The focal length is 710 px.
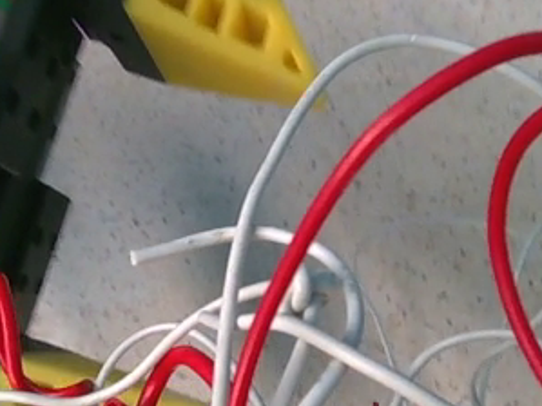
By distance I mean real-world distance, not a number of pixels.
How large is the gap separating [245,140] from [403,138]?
0.086 metres

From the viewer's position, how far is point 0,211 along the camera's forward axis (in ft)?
0.678

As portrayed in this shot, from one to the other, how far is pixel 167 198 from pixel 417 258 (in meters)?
0.143

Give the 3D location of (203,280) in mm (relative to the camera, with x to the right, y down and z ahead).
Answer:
(-34, 39, 359)

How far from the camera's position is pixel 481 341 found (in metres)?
0.301

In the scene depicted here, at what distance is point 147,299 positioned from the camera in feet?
1.194

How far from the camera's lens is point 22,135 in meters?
0.198

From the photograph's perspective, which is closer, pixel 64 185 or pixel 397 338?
pixel 397 338

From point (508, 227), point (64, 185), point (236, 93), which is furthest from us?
point (64, 185)

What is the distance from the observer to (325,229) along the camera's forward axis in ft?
1.156

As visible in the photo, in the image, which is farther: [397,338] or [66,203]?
[397,338]

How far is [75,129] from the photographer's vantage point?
0.448 metres

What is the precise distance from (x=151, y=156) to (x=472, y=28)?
185 mm

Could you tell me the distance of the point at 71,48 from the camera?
21.6cm

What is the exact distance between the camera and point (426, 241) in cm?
33.2

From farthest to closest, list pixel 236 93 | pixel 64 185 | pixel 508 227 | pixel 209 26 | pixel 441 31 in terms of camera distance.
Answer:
pixel 64 185
pixel 441 31
pixel 508 227
pixel 236 93
pixel 209 26

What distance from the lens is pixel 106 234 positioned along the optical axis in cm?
39.6

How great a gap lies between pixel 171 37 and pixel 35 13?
0.038 m

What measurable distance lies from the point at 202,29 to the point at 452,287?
17.4cm

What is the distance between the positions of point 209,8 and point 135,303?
20.0cm

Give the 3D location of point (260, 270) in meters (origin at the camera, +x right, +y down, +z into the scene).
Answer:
(-0.006, 0.034, 0.351)

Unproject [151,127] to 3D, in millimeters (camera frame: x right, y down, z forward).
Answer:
(-72, -44, 426)
